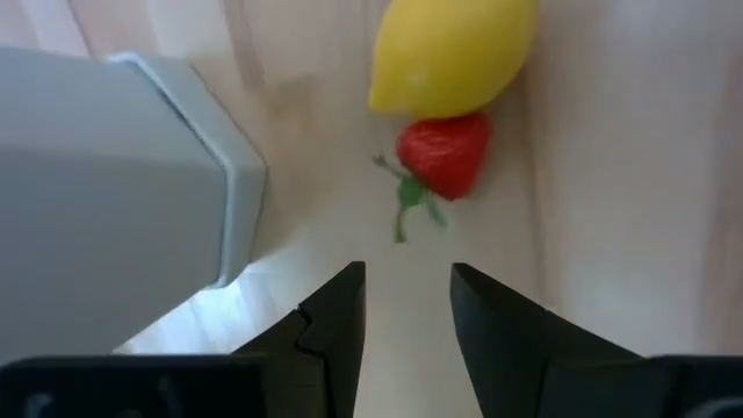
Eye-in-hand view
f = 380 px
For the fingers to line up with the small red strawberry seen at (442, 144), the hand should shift 0.015 meters to the right.
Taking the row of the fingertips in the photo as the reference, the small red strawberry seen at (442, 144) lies above it.
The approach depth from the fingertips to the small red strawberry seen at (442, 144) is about 0.045 meters.
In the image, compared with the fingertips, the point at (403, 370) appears lower.
